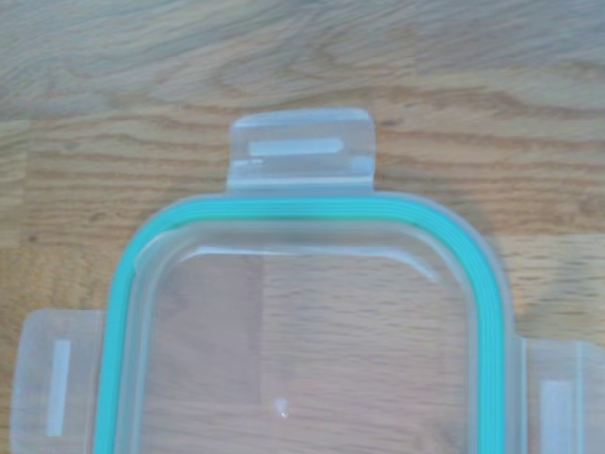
What's the camera depth reading for the spot at (292, 136)?
Options: 30.9cm | 19.4cm
19.4cm
For this image, determine the depth of the spot at (66, 315).
Options: 33.6cm | 7.7cm | 20.6cm | 12.6cm
20.6cm
Checking: how far is the spot at (289, 174) from my camera right now?
Options: 19.2cm | 33.2cm | 11.1cm
19.2cm
camera to the spot at (125, 314) distance pls
Options: 2.1cm | 9.2cm | 19.4cm | 4.4cm
19.4cm
Check whether the distance from the camera to the spot at (76, 152) is below 30cm.
Options: No | Yes
Yes
